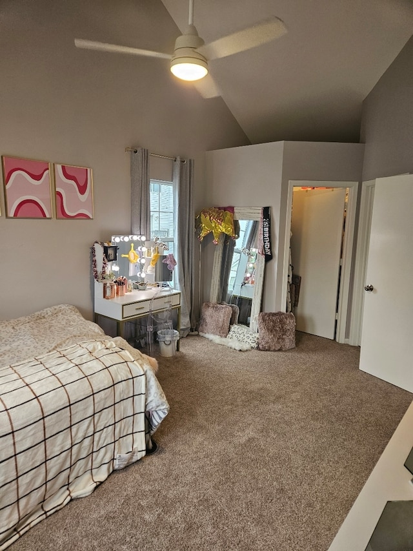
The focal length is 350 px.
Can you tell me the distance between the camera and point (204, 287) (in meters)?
4.69

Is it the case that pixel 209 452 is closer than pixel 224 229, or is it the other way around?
pixel 209 452

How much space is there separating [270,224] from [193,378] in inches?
77.1

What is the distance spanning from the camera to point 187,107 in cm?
415

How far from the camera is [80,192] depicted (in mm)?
3221

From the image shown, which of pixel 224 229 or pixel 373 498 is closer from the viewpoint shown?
pixel 373 498

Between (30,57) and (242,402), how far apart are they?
10.5ft

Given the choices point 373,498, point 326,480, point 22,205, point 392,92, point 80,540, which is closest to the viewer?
point 373,498

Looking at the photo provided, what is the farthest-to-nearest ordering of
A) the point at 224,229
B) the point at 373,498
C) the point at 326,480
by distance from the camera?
1. the point at 224,229
2. the point at 326,480
3. the point at 373,498

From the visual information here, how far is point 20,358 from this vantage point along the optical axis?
7.31 ft

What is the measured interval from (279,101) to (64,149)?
256 cm

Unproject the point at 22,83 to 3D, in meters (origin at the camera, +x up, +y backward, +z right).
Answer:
(1.51, -2.72, -1.44)

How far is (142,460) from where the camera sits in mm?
2156

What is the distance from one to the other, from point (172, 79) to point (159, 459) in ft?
12.4

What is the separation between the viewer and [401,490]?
1.09 meters

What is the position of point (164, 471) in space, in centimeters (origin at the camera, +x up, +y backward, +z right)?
(-116, -207, -25)

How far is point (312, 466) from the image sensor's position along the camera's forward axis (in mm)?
2117

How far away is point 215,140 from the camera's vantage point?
454 cm

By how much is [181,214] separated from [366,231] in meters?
2.11

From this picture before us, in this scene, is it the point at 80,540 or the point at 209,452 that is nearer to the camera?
the point at 80,540

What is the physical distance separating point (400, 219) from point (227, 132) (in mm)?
2627

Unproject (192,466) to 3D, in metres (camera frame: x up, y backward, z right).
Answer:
(-1.16, -2.10, -0.08)

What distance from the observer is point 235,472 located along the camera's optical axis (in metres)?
2.06
